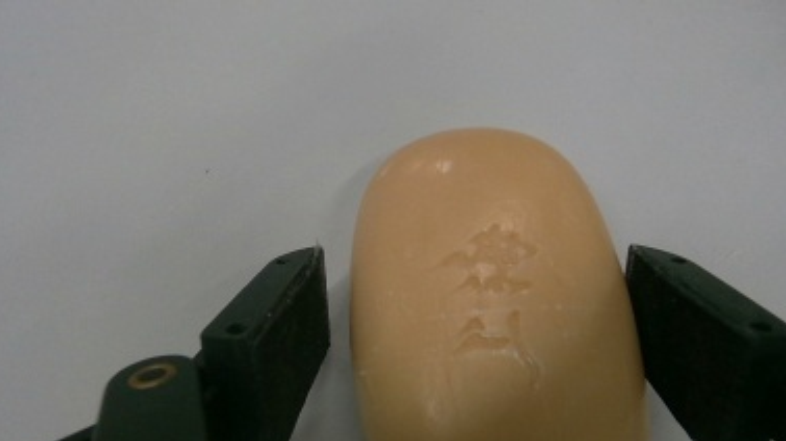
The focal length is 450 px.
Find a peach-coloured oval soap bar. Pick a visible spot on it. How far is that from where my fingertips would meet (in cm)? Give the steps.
Where the fingertips would meet: pixel (467, 279), depth ~ 11.4 cm
Peach-coloured oval soap bar: pixel (498, 348), depth ~ 7.2 cm
Ahead = object depth - fingertip depth = 7.2 - 11.4 = -4.2 cm
Right of the fingertips ~ 0.1 cm
Down from the fingertips ~ 0.8 cm
Straight-line distance = sqrt(ahead**2 + right**2 + down**2) = sqrt((-4.2)**2 + 0.1**2 + 0.8**2) = 4.3 cm
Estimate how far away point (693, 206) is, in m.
0.121
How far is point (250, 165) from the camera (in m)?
0.126
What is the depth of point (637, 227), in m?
0.119
